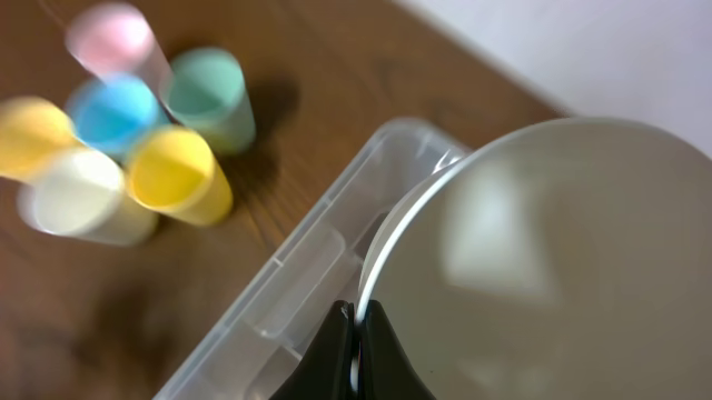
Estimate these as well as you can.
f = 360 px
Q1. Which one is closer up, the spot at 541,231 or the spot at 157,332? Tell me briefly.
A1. That's the spot at 541,231.

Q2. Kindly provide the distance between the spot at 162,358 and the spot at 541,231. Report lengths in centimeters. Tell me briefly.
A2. That's roughly 34.2 centimetres.

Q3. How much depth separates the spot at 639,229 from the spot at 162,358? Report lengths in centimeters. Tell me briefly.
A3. Roughly 19.7 centimetres.

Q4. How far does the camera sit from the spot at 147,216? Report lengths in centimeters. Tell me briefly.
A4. About 34.9 centimetres.

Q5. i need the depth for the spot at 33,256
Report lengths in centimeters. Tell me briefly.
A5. Its depth is about 36.7 centimetres.

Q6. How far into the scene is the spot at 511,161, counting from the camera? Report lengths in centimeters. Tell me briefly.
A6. I'd estimate 13.0 centimetres.

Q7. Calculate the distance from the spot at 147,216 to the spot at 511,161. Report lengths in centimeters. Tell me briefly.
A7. That's roughly 33.9 centimetres.

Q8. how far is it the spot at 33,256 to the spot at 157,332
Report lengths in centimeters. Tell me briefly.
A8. Straight line: 16.1 centimetres.

